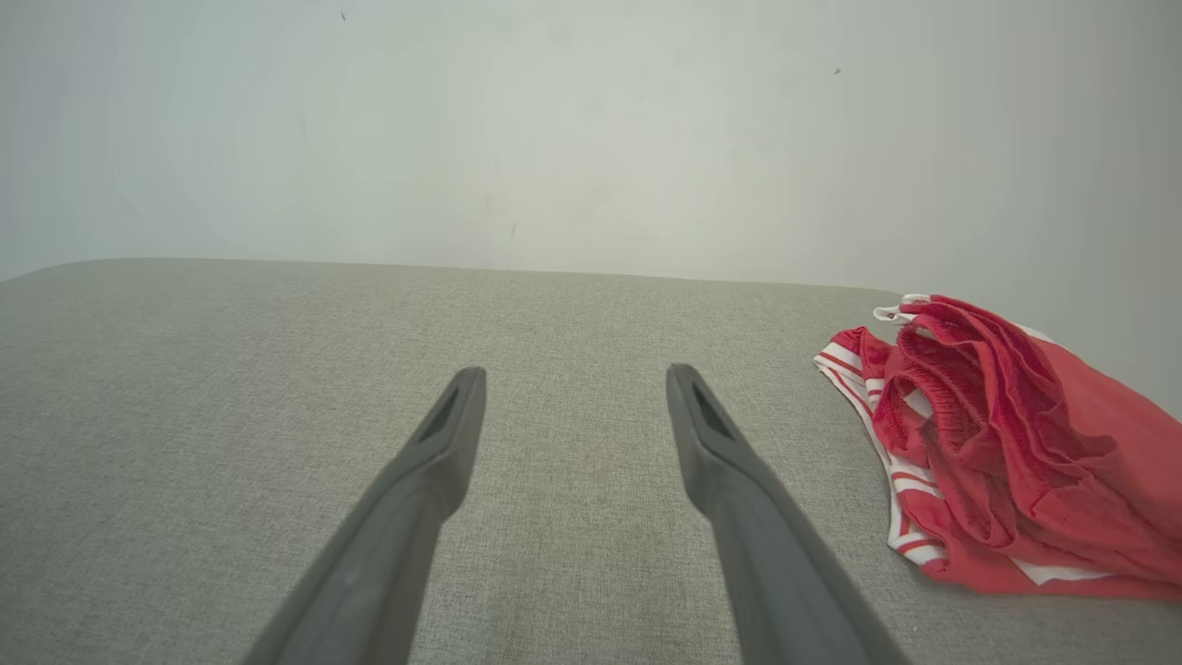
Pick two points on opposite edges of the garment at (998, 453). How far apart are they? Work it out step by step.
Physical span ≈ 12.6 cm
Edge pixels: (993, 591), (1004, 320)
Span in the image = √((1004 − 993)² + (591 − 320)²) = 271 px
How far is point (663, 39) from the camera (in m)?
0.501
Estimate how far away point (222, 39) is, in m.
0.529
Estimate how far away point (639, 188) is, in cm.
58.4
